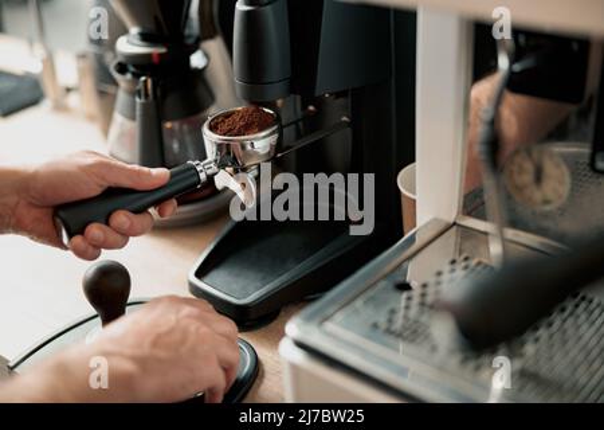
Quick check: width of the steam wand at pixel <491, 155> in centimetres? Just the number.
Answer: 1.2
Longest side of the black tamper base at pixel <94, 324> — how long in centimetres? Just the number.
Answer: 22.3
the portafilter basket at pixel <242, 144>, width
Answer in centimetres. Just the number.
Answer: 6.3
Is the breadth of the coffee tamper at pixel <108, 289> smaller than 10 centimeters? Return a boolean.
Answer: True
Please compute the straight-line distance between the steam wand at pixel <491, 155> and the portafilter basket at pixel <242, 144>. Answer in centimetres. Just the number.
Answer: 26.3
